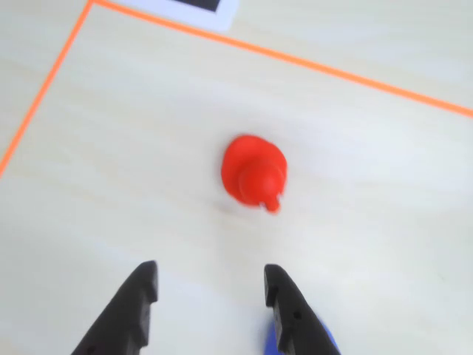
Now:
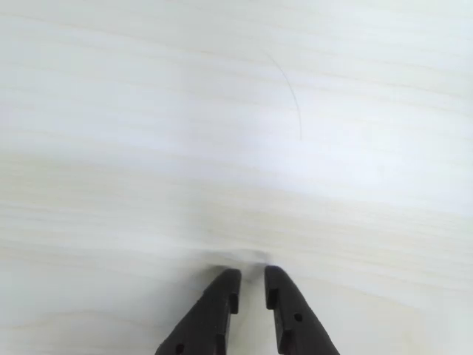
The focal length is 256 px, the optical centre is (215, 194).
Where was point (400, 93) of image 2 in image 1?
out of view
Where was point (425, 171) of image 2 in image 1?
out of view
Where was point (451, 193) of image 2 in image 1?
out of view
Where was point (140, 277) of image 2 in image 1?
out of view
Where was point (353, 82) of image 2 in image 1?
out of view
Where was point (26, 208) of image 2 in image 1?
out of view
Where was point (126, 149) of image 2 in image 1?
out of view
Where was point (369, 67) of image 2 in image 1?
out of view
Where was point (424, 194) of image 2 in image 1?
out of view
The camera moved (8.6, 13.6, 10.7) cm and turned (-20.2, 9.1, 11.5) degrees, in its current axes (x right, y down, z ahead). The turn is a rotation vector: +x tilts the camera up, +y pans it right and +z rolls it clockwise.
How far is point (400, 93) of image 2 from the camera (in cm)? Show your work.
In image 1: out of view, so can't triangulate
Estimated depth ≈ 12.2 cm
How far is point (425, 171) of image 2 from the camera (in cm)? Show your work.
In image 1: out of view, so can't triangulate
Estimated depth ≈ 12.5 cm
